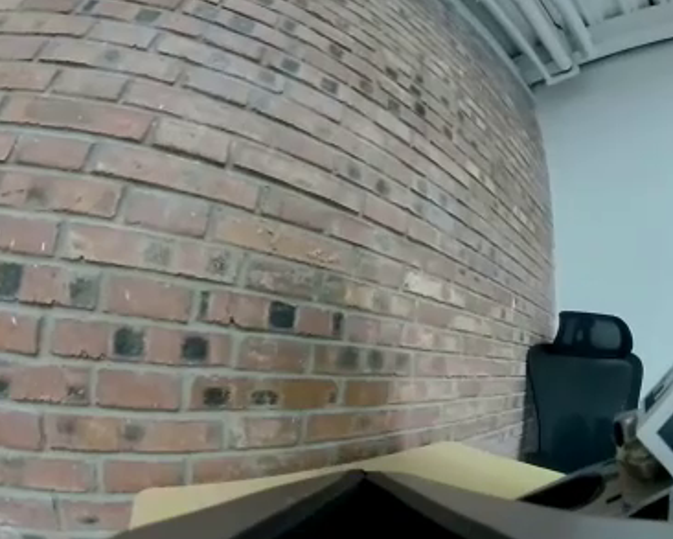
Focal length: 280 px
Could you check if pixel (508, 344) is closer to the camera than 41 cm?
No.

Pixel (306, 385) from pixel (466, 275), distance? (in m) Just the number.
0.514

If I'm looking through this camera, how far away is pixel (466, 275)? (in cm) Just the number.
69.4

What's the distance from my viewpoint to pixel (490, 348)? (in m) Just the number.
0.720

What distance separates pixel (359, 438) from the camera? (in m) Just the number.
0.441

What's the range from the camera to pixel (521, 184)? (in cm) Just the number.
102.5

